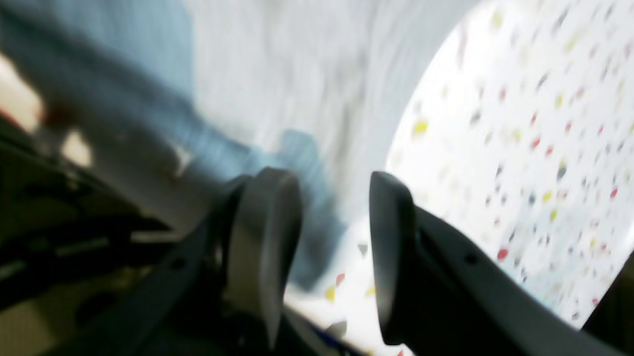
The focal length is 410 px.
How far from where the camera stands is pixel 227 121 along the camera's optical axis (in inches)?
5.33

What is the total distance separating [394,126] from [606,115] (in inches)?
9.28

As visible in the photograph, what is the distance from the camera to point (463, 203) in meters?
0.254

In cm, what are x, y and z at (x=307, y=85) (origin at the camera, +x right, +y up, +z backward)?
(-0.4, 3.5, -15.9)

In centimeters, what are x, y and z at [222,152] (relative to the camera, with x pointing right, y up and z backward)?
(-3.1, 0.8, -13.5)

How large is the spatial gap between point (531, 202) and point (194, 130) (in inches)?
10.38

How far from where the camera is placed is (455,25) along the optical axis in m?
0.206

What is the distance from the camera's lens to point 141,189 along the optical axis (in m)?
0.132

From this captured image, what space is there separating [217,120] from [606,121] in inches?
13.28

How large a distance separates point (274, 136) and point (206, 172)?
2.8 cm

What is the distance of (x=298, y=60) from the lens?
158mm

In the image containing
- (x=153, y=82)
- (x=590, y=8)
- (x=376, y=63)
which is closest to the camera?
(x=153, y=82)

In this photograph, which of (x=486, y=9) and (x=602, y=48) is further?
(x=602, y=48)

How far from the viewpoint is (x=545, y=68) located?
10.30 inches

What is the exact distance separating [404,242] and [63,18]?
0.112 meters

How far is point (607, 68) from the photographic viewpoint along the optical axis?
0.309 m

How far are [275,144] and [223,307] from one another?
76 mm

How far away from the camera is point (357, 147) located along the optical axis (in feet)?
0.631

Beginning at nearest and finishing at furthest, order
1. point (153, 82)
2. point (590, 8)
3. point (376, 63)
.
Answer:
point (153, 82)
point (376, 63)
point (590, 8)

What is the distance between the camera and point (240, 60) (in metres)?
0.144

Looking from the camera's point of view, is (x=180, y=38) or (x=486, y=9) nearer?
(x=180, y=38)

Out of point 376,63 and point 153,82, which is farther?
point 376,63

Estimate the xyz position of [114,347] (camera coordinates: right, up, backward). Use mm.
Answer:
(-30, -25, -59)
